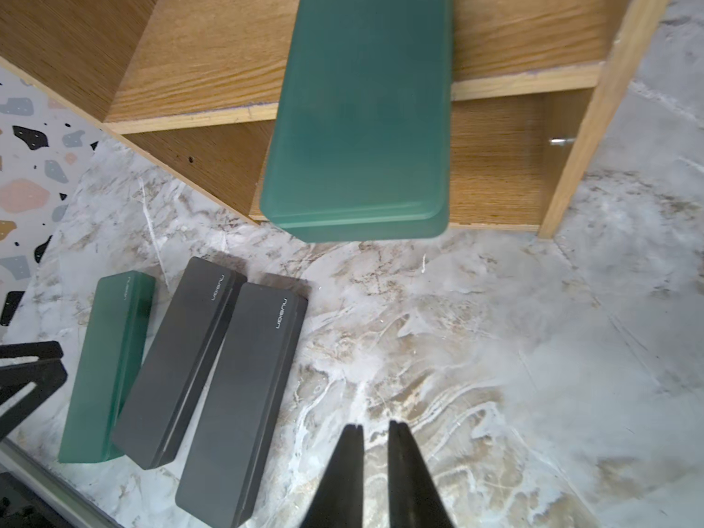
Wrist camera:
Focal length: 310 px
What's the z-distance of point x=30, y=428 from the camera? Give it in m. Reply in plain English. Roughly 0.442 metres from the viewpoint.
Give me the depth of point x=297, y=126. Give it in m. Reply in plain English. 0.125 metres from the camera.
Point x=339, y=297 and point x=354, y=258: distance? Give it in m. Reply in plain English. Roughly 0.041 metres.
Measure how far point x=400, y=408 and point x=264, y=507 are from each other. Give it in m. Reply in plain English. Close to 0.149 metres.
distance from camera to point x=400, y=408? Give it in m. Reply in plain English. Looks like 0.264 metres.
How far does point x=339, y=297 lie from the point of view of this shot? Give it in m. Reply in plain English. Maybe 0.316 metres.
Find the real distance, not the image one, between point x=297, y=126 and point x=30, y=428. Give it in m. Reply in plain English. Somewhere around 0.563 metres.
what depth is point x=264, y=507 at
Give it in m. Reply in plain English. About 0.286 metres.
